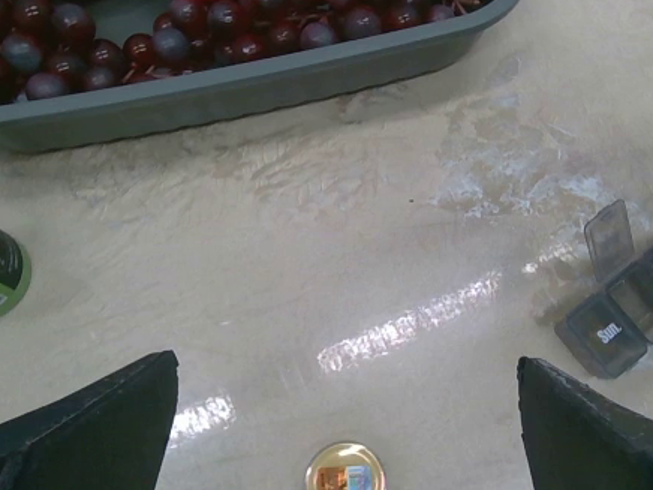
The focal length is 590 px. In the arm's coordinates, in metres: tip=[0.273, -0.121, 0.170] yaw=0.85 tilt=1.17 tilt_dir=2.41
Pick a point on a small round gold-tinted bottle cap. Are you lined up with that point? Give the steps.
Small round gold-tinted bottle cap: pixel (343, 477)
Going straight down, the gripper lands at: (349, 419)
Offset right in the image ≈ -0.002 m
Offset up in the image ≈ -0.027 m
Image right, in the arm's axes = (cos(yaw), sin(yaw)) = (cos(0.85), sin(0.85)) = (0.660, 0.751)
Image up, in the arm's axes = (-sin(yaw), cos(yaw)) = (-0.751, 0.660)
Move = offset right · image right + offset up · image up = -0.002 · (0.660, 0.751) + (-0.027) · (-0.751, 0.660) = (0.019, -0.019) m
New position = tip + move = (0.273, -0.121) + (0.019, -0.019) = (0.292, -0.140) m
Length of the move = √(0.019² + (-0.019)²) = 0.027 m
Lined up (within 0.02 m)? 0.027 ≥ 0.02, so no
